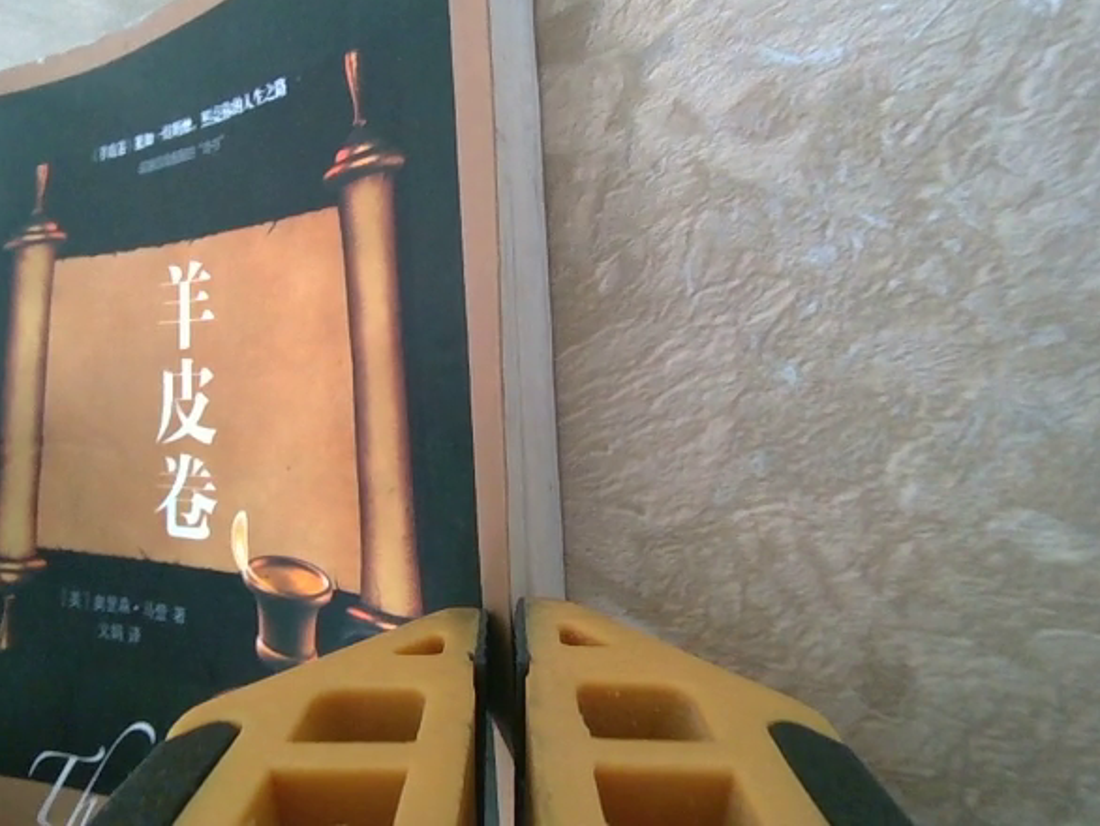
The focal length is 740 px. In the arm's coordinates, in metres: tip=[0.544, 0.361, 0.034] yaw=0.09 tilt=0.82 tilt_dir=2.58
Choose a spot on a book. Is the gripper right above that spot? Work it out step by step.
Book: at (222, 432)
Where the gripper would land: (504, 637)
Gap right in the image ≈ -0.059 m
Gap up in the image ≈ 0.022 m
Image right, in the arm's axes = (cos(yaw), sin(yaw)) = (cos(0.09), sin(0.09)) = (0.996, 0.090)
Image up, in the arm's axes = (-sin(yaw), cos(yaw)) = (-0.090, 0.996)
Move = gap right * image right + gap up * image up = -0.059 * (0.996, 0.090) + 0.022 * (-0.090, 0.996) = (-0.061, 0.017) m
Target = tip + move = (0.544, 0.361) + (-0.061, 0.017) = (0.483, 0.378) m
Length of the move = sqrt((-0.061)^2 + 0.017^2) = 0.063 m
Lined up (within 0.02 m)? 0.063 >= 0.02, so no
